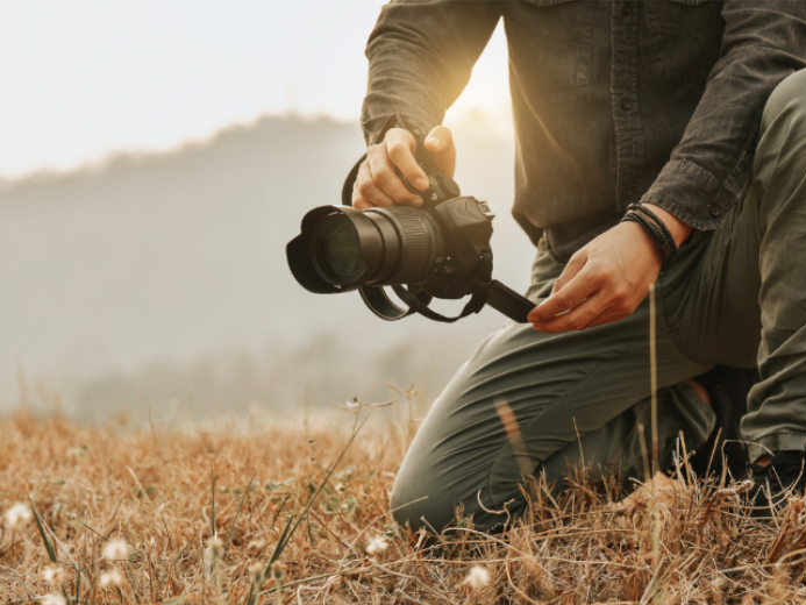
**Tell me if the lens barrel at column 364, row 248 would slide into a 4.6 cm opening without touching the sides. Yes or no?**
no

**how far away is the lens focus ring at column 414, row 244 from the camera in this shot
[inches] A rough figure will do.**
about 36 in

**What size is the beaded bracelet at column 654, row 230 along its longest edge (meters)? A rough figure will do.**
about 0.07 m

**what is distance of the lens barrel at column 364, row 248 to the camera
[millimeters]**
about 866 mm

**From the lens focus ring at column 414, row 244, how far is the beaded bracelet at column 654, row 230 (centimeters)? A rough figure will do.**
about 26 cm

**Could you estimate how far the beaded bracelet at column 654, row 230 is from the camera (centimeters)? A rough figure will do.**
about 94 cm

